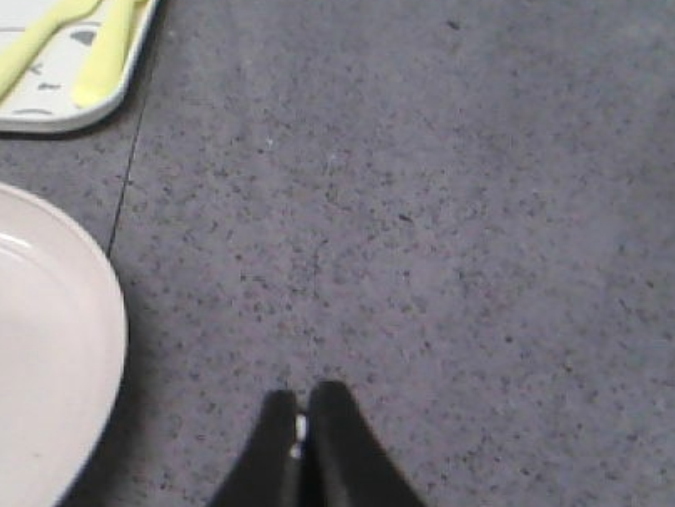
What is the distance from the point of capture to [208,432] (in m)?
0.276

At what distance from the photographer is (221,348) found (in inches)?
11.85

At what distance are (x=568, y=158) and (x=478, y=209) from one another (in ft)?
0.200

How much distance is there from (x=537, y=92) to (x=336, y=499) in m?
0.376

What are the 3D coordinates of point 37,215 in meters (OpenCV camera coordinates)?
(-0.115, -0.015, 0.312)

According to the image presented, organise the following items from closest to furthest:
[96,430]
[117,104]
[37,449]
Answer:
[96,430] → [37,449] → [117,104]

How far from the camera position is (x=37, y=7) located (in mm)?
464

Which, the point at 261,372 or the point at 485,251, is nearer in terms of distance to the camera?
the point at 261,372

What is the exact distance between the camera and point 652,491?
0.270 m

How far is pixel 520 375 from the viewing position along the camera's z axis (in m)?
0.299

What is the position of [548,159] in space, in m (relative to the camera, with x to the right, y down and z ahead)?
(0.099, -0.044, 0.391)

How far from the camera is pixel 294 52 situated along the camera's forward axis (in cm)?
44.9

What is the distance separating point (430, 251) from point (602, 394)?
0.285ft

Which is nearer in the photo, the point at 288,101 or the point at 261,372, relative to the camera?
the point at 261,372

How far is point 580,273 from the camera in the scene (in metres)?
0.337

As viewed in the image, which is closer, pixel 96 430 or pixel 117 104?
pixel 96 430

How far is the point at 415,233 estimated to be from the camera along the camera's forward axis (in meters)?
0.349

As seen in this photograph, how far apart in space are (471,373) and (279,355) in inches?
2.72

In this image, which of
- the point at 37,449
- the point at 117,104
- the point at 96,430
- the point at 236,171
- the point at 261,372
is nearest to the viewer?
the point at 96,430

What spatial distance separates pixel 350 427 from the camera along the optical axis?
0.328 feet

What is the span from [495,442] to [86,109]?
9.27 inches

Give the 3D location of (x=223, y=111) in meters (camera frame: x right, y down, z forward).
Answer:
(-0.057, -0.071, 0.406)

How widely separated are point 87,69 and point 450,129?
7.27 inches
